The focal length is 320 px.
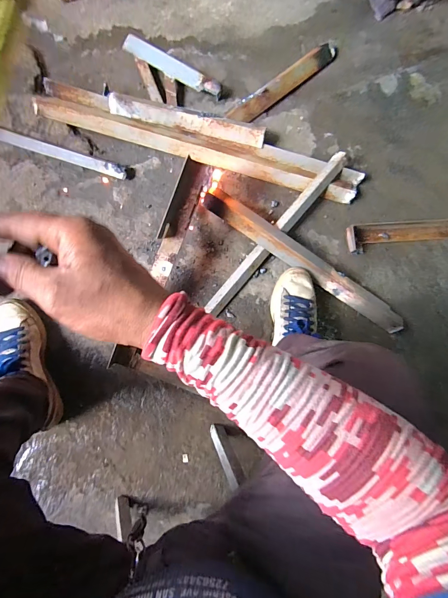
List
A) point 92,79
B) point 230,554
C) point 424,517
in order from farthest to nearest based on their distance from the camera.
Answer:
point 92,79
point 230,554
point 424,517

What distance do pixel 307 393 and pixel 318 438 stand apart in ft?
0.089

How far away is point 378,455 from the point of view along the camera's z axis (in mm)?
187

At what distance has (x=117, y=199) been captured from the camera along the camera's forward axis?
0.756m

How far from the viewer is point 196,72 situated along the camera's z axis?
77.4cm

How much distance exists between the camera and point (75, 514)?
699 mm

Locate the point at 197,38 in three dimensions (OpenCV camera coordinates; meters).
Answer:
(-0.069, -0.667, 0.815)

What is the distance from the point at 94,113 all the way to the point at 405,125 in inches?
31.01

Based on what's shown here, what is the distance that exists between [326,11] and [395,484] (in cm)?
110.6

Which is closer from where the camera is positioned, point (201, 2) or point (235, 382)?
point (235, 382)

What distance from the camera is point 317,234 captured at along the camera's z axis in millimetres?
789

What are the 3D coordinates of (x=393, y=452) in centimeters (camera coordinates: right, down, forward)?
(10.0, 9.1, 18.8)

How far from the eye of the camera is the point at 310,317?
70.1 centimetres

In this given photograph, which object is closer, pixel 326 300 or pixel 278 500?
pixel 278 500

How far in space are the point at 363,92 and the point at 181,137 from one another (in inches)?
19.45

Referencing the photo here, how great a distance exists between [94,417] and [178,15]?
101.3 centimetres

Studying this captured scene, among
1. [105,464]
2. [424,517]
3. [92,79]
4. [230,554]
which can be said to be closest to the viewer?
[424,517]

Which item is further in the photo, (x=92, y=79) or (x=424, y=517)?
(x=92, y=79)

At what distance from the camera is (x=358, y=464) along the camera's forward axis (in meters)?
0.188

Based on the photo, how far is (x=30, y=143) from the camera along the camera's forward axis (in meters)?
0.744

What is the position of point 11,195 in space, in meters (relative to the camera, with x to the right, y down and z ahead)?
(-0.488, -0.237, 0.732)

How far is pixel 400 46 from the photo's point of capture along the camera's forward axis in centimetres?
85.8

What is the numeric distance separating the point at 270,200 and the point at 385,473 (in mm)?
692
